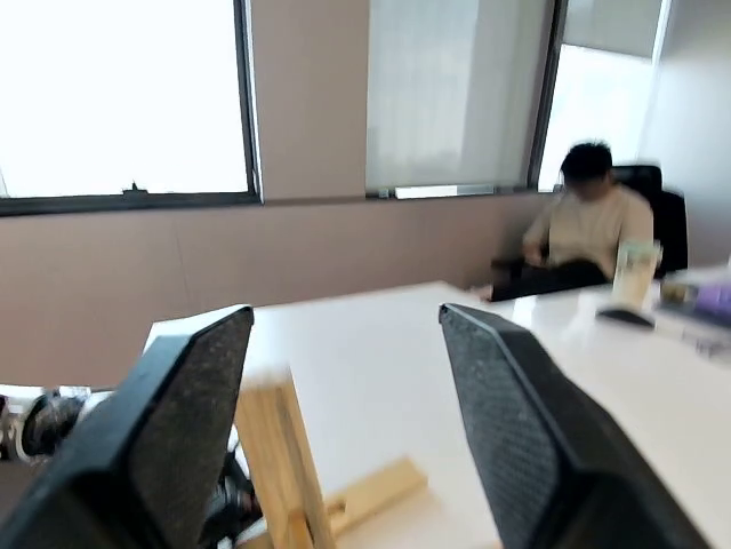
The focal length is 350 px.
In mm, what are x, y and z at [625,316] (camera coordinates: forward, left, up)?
(765, -586, -49)

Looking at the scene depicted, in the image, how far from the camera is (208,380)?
75mm

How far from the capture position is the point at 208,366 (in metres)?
0.08

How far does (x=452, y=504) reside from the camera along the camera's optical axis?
36.9 cm

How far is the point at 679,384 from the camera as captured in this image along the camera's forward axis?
0.56m

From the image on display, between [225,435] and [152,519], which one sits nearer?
[152,519]

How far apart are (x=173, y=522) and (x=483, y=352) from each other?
68 mm

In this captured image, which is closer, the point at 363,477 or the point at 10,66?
the point at 363,477

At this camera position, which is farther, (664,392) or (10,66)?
(10,66)

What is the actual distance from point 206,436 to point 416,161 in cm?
164.6

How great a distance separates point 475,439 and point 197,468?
6.1cm

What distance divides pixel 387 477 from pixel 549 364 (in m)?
0.37

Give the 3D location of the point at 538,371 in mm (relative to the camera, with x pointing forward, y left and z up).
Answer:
(65, -34, -14)

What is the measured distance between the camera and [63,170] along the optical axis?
3.688 feet

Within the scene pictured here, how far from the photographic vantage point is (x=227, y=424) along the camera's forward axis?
8.3 centimetres

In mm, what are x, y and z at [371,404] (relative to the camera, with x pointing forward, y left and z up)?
(537, -18, -171)

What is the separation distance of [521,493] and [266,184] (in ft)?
4.49

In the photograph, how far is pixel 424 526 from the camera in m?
0.35

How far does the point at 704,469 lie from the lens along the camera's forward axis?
399 millimetres

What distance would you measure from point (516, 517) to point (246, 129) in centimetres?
144.4

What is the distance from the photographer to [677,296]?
0.83m

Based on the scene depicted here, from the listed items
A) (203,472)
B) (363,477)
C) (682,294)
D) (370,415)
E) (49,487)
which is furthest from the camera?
(682,294)

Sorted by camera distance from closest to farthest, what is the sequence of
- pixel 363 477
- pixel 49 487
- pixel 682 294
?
pixel 49 487, pixel 363 477, pixel 682 294
